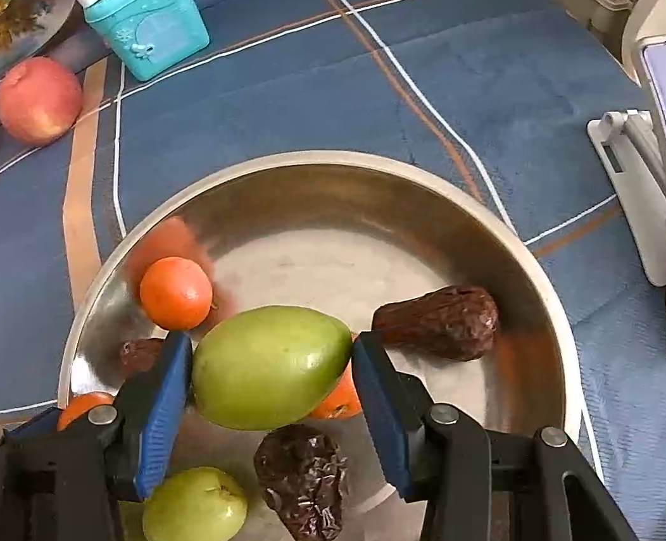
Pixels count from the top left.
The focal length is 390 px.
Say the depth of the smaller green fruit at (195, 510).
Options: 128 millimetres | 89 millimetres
128 millimetres
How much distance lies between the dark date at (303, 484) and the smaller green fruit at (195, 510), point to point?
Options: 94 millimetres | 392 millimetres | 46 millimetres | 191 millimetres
46 millimetres
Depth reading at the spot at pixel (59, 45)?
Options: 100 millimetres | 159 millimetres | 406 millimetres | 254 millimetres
254 millimetres
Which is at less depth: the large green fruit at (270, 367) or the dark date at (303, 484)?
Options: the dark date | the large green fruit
the large green fruit
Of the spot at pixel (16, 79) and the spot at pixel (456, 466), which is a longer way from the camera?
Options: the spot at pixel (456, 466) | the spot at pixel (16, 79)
the spot at pixel (16, 79)
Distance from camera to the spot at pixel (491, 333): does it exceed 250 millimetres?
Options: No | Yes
No
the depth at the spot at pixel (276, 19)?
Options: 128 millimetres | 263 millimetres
263 millimetres
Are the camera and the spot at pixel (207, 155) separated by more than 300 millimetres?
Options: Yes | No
No
